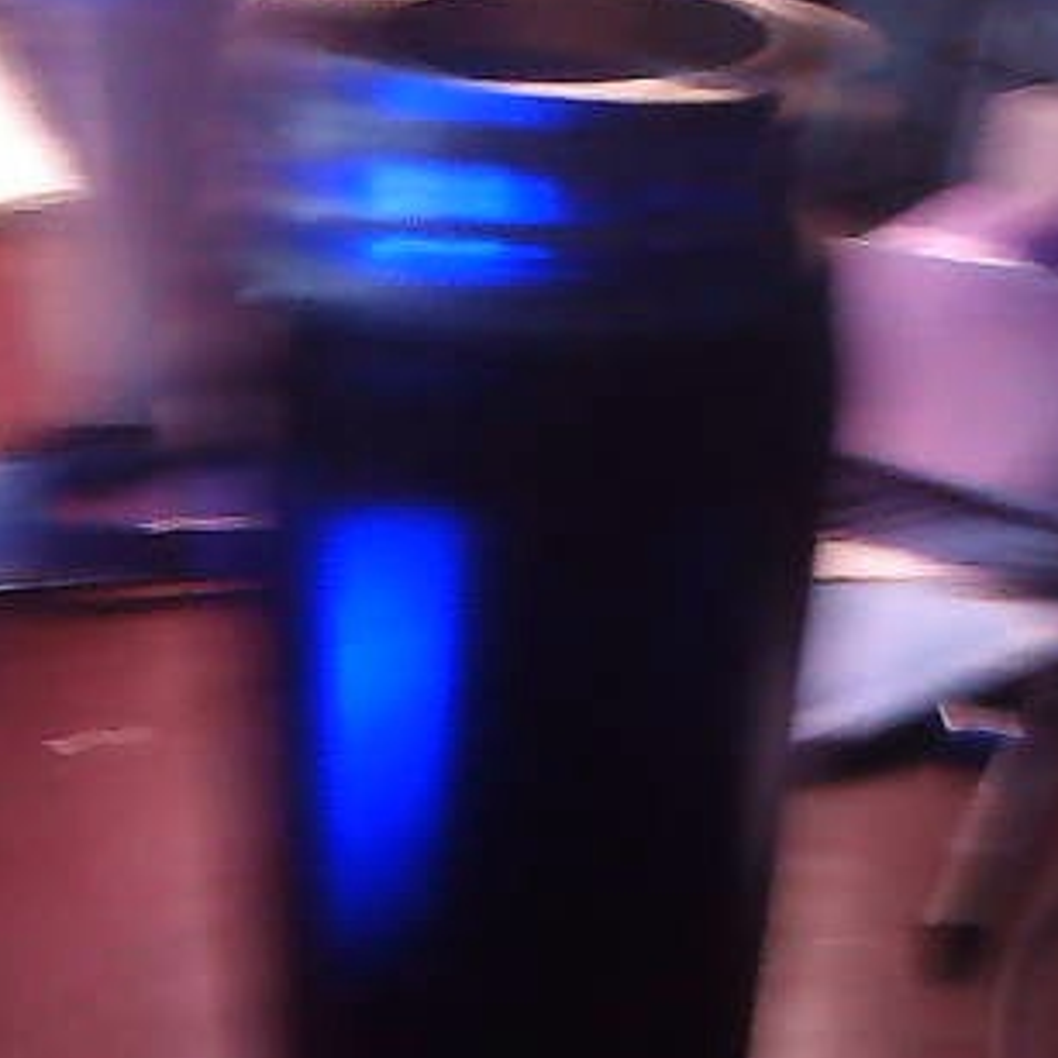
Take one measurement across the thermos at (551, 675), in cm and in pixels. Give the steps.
Actual span ≈ 5.1 cm
Edge pixels: (275, 672), (795, 678)
Span in the image = √((795 − 275)² + (678 − 672)²) = 520 px
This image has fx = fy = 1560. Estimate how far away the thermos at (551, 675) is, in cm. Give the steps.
Distance = focal length × actual span ÷ span in the image = 1560 × 5.1 ÷ 520 = 15.3 cm
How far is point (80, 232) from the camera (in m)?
0.440
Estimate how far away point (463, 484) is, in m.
0.132
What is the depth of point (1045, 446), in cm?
41.7
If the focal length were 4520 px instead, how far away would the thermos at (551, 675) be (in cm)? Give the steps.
Distance = focal length × actual span ÷ span in the image = 4520 × 5.1 ÷ 520 = 44.3 cm
